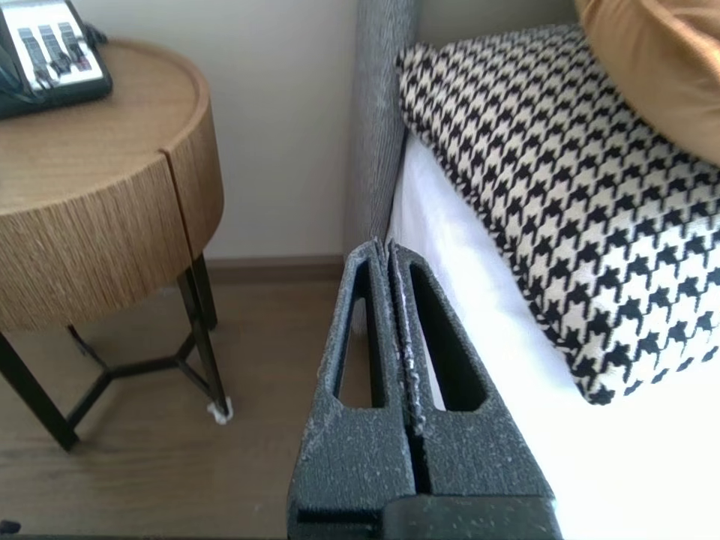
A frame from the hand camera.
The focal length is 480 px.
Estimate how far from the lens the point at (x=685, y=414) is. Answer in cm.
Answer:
31.6
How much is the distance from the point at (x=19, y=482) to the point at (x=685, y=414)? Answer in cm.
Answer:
95.4
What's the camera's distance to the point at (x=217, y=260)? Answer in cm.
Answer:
111.4
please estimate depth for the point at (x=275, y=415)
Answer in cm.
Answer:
90.4
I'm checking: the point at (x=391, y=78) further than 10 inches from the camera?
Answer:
Yes.
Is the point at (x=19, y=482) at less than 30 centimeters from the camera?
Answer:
No.
